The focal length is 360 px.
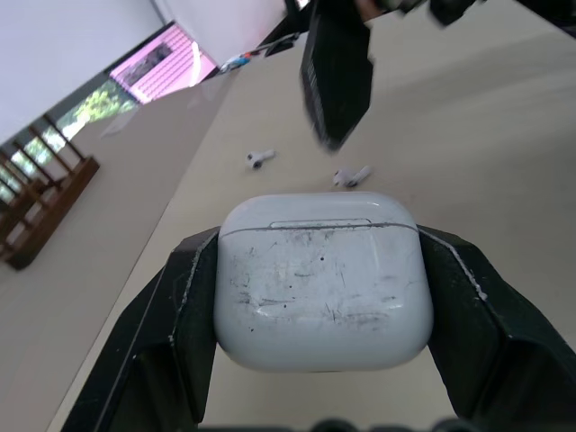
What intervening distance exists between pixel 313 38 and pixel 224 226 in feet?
0.287

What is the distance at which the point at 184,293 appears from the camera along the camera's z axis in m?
0.068

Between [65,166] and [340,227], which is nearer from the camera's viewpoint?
[340,227]

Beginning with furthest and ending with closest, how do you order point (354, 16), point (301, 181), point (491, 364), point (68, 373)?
point (301, 181)
point (68, 373)
point (354, 16)
point (491, 364)

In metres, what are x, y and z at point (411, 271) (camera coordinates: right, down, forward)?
(0.028, 0.013, 0.080)

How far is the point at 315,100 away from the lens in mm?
126

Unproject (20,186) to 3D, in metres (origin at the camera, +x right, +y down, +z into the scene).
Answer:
(-0.349, -0.038, 0.454)

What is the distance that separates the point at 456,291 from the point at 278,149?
291 mm

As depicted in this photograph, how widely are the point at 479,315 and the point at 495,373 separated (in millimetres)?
10

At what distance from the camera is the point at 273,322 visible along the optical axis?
7.6cm

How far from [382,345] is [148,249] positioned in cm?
26.7

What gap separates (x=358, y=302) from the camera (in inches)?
3.00

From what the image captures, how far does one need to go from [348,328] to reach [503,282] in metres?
0.032

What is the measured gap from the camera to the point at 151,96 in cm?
91.4

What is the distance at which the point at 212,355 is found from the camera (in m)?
0.080

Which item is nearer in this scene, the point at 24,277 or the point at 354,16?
the point at 354,16

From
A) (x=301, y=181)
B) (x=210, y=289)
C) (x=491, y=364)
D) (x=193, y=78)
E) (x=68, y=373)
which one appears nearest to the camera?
(x=491, y=364)

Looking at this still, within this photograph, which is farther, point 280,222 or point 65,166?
point 65,166

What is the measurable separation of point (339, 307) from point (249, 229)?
0.092 ft

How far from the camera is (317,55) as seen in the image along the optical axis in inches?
5.18

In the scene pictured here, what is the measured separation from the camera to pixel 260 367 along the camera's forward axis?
8.0cm

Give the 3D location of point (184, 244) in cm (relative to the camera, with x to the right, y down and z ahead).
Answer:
(-2.6, 0.7, 8.9)

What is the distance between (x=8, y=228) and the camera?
41.7cm
